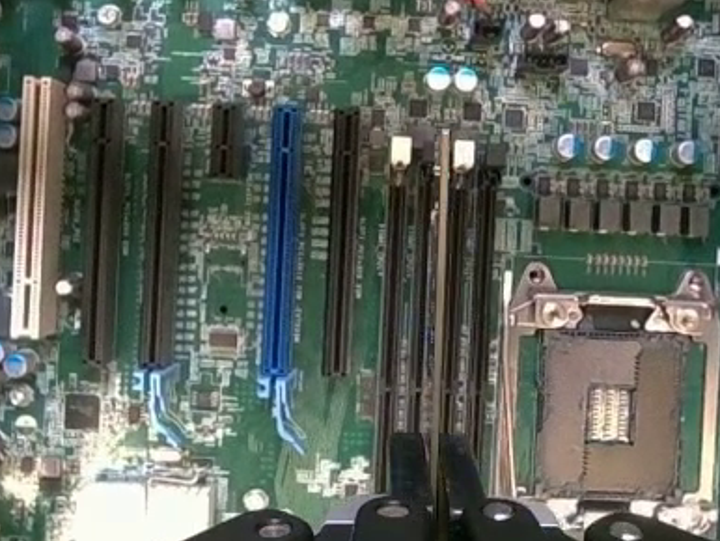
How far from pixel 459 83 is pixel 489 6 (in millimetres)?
27

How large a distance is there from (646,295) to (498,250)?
5.4 centimetres

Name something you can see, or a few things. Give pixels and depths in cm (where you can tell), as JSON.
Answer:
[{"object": "ram", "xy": [441, 262]}, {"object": "empty processor socket", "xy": [609, 402], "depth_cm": 25.5}]

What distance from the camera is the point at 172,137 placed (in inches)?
9.54

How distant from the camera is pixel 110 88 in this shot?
0.828 feet

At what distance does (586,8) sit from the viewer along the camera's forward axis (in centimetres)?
24.9

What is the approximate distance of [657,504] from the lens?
0.26 meters

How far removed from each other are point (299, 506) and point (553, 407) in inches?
3.71

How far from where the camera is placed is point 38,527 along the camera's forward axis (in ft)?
0.85

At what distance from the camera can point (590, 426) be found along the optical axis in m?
0.26

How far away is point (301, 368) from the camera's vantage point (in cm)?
25.7

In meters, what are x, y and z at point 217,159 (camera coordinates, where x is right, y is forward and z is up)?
(-0.047, 0.243, 0.037)

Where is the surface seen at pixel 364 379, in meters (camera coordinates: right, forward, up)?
(0.002, 0.257, -0.038)

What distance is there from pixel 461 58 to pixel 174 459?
0.558 ft

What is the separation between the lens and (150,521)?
0.25 meters
